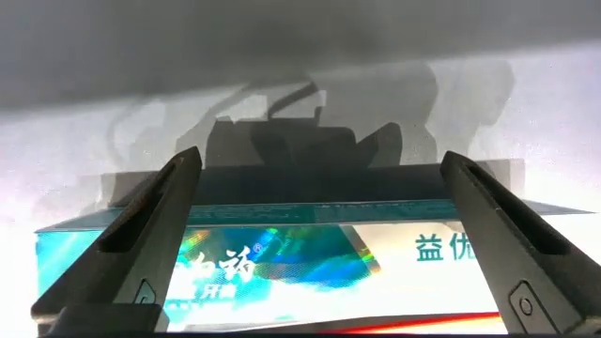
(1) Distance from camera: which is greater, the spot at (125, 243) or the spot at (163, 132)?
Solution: The spot at (163, 132).
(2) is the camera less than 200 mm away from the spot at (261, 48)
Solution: Yes.
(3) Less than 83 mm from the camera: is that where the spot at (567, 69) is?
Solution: No.
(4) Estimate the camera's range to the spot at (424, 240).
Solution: 128 mm.
